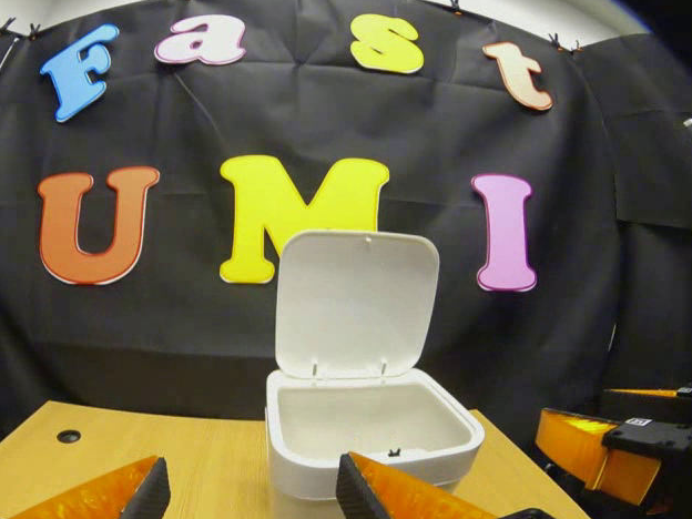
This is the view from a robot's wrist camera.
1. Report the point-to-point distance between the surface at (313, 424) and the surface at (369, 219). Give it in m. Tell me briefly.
Estimated: 0.551 metres.
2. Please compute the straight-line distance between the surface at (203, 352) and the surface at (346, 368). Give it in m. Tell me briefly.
0.489 metres
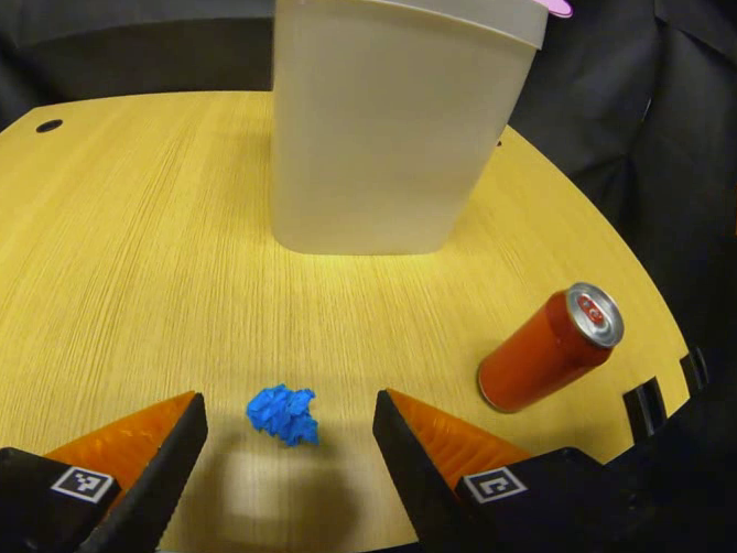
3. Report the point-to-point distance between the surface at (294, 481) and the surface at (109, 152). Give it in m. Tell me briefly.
Estimated: 0.442 metres.
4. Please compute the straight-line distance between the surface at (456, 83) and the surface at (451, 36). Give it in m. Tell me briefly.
0.035 metres
